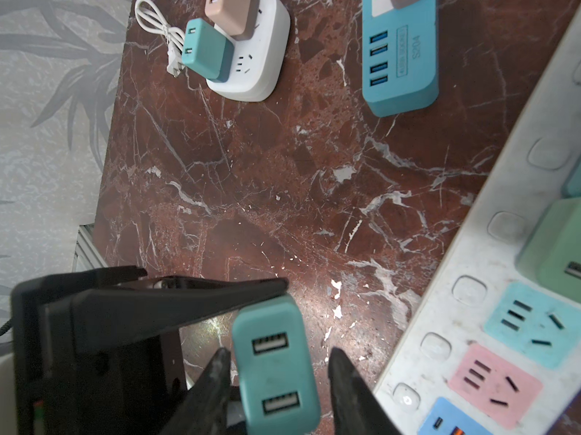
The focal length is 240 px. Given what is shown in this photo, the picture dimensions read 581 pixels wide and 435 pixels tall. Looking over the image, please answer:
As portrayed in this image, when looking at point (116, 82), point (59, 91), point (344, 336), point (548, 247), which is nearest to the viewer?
point (548, 247)

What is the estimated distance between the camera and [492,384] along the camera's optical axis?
0.510 ft

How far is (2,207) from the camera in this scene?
49.4 cm

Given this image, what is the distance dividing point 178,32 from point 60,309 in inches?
15.60

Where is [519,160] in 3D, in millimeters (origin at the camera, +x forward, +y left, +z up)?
(152, -133, 31)

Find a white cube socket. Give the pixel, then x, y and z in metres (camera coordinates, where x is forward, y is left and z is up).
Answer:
(264, 82), at (0.266, 0.029, 0.137)

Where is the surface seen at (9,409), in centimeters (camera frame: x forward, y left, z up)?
(8.9, 11.1, -7.1)

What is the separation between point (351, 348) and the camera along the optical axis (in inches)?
9.11

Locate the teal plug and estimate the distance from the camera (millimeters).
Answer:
[276, 369], 83 millimeters

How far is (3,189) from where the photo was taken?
0.49m

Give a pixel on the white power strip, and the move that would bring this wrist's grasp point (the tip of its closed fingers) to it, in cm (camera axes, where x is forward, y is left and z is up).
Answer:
(450, 320), offset (7.3, -11.1, -1.2)

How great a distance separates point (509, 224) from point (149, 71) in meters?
0.54

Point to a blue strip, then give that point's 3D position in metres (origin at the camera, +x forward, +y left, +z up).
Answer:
(401,67), at (0.185, -0.080, 0.102)

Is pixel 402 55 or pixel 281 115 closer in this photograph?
pixel 402 55

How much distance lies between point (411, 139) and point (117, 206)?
0.55m

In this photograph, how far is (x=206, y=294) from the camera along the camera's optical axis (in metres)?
0.10

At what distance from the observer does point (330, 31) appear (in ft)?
0.81

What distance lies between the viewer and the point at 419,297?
20.3 cm

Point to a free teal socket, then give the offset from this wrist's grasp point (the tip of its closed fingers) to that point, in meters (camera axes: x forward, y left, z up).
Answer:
(536, 325), offset (0.052, -0.144, -0.006)

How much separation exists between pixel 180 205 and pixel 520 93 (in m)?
0.39

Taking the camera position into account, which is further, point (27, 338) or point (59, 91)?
point (59, 91)

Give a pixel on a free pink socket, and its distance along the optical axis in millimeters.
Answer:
(495, 384), 155 millimeters

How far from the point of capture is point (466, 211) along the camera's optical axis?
189 mm
